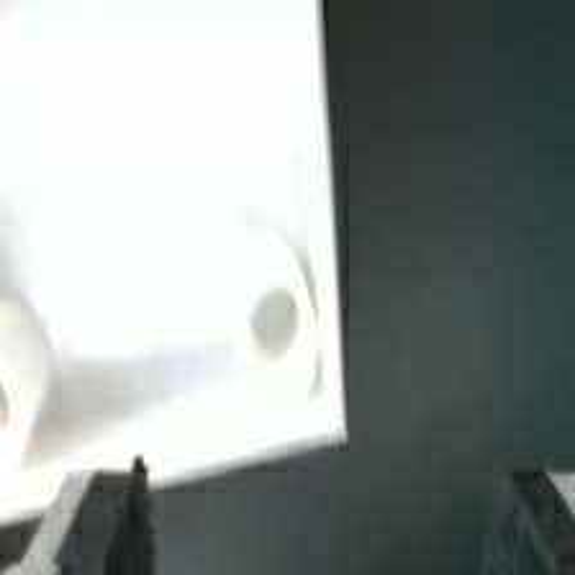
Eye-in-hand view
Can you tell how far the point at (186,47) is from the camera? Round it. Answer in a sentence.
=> It's roughly 7 in from the lens.
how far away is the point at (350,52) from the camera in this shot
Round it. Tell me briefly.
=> Roughly 7 in from the viewpoint.
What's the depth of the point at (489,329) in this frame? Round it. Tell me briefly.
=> 8 in or so.
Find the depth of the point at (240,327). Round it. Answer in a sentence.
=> It's 8 in away.
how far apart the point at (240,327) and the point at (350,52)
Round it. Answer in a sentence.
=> I'd say 3 in.
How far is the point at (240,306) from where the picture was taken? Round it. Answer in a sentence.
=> The depth is 7 in.
